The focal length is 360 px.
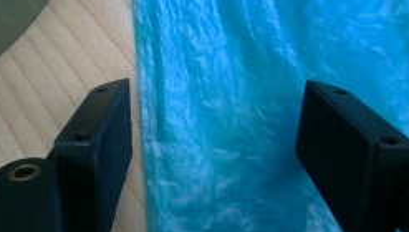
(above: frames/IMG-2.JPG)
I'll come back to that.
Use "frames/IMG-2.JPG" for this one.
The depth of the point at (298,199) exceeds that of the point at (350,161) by 3.7 centimetres.
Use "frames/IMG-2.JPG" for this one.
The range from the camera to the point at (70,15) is 12.2 centimetres.
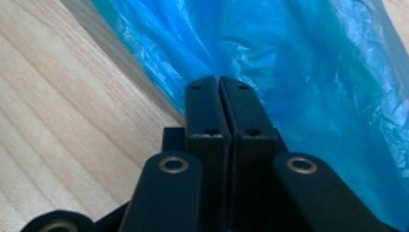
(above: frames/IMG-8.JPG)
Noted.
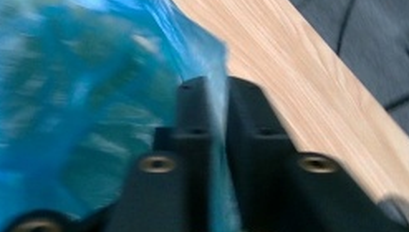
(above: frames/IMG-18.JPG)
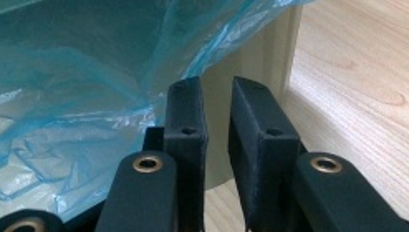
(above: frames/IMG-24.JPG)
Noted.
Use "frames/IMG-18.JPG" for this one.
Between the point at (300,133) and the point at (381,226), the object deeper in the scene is the point at (300,133).
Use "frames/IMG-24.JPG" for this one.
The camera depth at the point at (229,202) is 23.4 centimetres.
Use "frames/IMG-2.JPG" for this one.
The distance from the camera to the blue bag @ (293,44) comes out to 12.6 centimetres.
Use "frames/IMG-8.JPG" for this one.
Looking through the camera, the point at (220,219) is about 8.3 centimetres away.
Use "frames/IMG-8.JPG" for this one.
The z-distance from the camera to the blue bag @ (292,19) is 10.5 centimetres.
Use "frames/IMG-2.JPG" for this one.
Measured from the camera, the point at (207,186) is 11.2 centimetres away.
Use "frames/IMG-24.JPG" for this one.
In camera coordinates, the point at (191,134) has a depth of 7.7 centimetres.
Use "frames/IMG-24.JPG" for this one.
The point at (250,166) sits 8.4 centimetres from the camera.
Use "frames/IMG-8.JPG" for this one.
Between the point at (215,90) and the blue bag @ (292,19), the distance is 3.3 centimetres.
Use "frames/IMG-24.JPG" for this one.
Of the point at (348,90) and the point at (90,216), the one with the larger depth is the point at (348,90).
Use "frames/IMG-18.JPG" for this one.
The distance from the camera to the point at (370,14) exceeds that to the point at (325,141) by 109.2 centimetres.
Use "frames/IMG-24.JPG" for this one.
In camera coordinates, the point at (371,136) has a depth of 24.0 centimetres.
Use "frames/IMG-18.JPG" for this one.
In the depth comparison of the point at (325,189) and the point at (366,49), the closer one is the point at (325,189).
